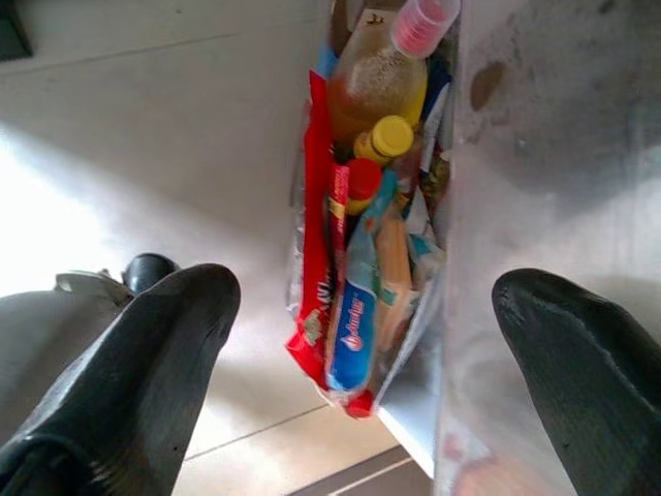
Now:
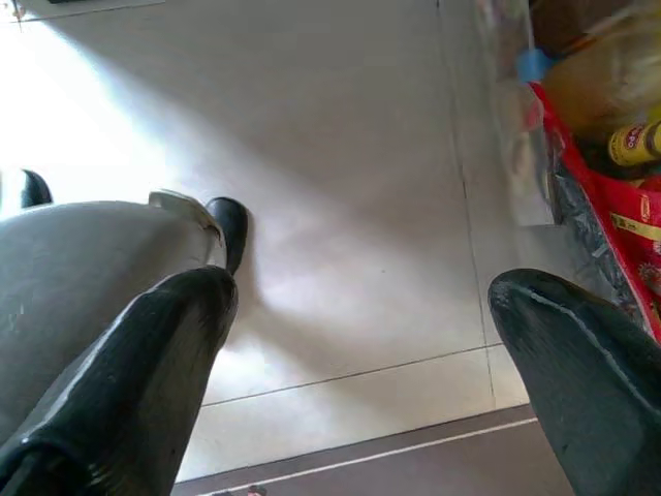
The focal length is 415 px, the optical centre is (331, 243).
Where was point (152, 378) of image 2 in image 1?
on the gripper
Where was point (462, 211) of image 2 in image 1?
hidden
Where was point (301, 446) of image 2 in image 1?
out of view
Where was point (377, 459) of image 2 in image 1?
out of view
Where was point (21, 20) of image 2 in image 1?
out of view
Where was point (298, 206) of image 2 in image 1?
[227, 253]
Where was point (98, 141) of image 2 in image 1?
[1, 209]
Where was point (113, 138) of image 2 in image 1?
[18, 205]
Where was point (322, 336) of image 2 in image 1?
[267, 380]
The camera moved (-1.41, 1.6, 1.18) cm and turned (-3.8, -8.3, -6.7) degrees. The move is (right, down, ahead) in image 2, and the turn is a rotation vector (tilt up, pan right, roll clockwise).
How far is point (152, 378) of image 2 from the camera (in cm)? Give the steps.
In image 1: it moves with the camera, so can't triangulate
Estimated depth ≈ 6.2 cm
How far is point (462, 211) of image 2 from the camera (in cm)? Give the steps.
In image 1: hidden, so can't triangulate
Estimated depth ≈ 64.2 cm
